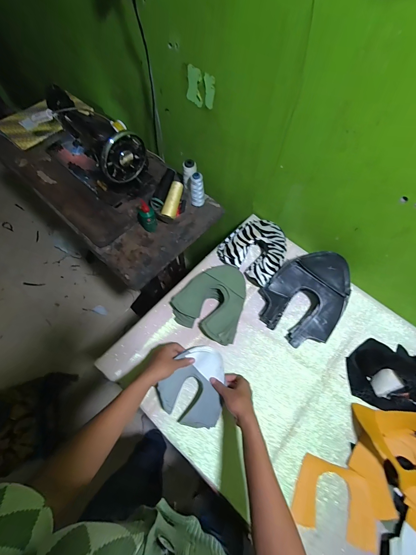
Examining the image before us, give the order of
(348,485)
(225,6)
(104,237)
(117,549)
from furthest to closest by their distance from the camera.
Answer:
(104,237) → (348,485) → (225,6) → (117,549)

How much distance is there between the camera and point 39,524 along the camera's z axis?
0.905 feet

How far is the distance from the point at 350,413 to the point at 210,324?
0.372 metres

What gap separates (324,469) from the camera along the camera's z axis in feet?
1.810

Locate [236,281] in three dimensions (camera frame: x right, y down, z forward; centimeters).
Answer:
(7.3, 1.1, 66.3)

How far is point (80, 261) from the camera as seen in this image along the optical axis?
5.219ft

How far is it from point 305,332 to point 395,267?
10.04 inches

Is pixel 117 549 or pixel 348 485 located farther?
pixel 348 485

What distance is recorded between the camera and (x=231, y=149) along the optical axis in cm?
71.6

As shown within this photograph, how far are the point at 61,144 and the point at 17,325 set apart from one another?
3.683 ft

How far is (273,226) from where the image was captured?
72.7cm

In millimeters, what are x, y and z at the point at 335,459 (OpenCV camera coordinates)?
(275, 390, 557)

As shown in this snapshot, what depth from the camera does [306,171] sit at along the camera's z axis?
585 millimetres

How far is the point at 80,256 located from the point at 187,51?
127.8 cm

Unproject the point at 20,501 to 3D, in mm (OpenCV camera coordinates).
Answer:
(-203, 242, 281)

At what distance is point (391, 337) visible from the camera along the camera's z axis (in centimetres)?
66.8

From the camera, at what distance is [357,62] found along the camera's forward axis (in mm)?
398

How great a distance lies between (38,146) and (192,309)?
85.7cm

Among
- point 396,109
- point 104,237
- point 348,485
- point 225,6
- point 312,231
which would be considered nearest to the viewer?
point 396,109

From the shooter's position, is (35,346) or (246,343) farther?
(35,346)

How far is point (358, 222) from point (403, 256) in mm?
120

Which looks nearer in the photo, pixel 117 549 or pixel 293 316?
pixel 117 549

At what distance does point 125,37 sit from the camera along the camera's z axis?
0.725 meters
